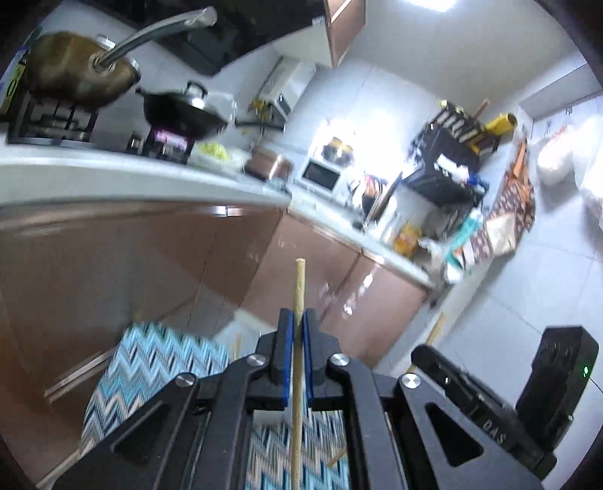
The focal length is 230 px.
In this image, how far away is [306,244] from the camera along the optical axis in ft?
3.93

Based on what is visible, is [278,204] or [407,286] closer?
[278,204]

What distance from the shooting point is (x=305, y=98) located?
1.56 metres

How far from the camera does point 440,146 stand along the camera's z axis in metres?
1.03

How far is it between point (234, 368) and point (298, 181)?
170.7 cm

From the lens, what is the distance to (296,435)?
0.356ft

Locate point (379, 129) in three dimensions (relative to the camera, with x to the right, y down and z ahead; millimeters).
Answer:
(622, -951, 1516)

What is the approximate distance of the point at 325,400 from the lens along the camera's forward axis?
6.9 centimetres

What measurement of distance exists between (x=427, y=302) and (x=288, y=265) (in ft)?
2.55

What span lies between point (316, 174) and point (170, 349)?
4.963 ft

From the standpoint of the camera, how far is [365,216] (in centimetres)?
158.5

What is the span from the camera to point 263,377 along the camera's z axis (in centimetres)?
7.8

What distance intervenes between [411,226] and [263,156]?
1.15 metres

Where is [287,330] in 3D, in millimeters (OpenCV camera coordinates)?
(-5, 37, 105)

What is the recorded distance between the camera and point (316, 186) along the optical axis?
1.65 metres

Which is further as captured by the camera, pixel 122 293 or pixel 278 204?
pixel 278 204

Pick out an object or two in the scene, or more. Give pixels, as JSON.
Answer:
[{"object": "stove", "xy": [49, 121]}]

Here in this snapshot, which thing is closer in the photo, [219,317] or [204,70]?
[204,70]
